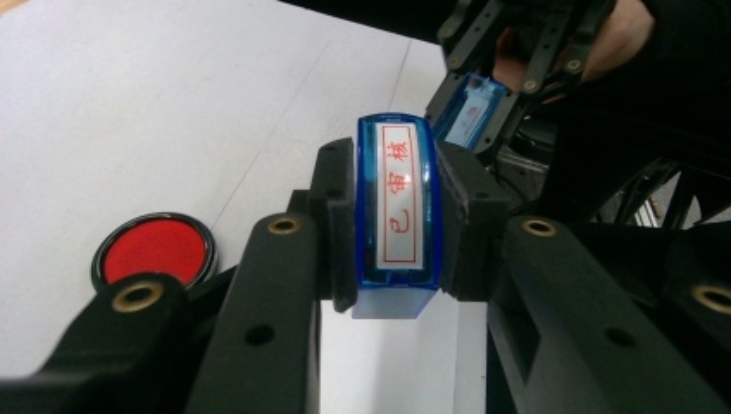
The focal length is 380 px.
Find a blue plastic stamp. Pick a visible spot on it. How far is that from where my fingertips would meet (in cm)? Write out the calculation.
Where the fingertips would meet: at (382, 190), depth ≈ 10.8 cm
Blue plastic stamp: at (397, 195), depth ≈ 8.3 cm
Forward = object depth - fingertip depth = 8.3 - 10.8 = -2.5 cm
Right of the fingertips ≈ 0.2 cm
Down from the fingertips ≈ 0.2 cm
Straight-line distance = √(forward² + right² + down²) = √((-2.5)² + 0.2² + 0.2²) = 2.5 cm
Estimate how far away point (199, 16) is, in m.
0.427
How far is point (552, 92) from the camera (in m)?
0.192
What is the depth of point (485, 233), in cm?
8.3
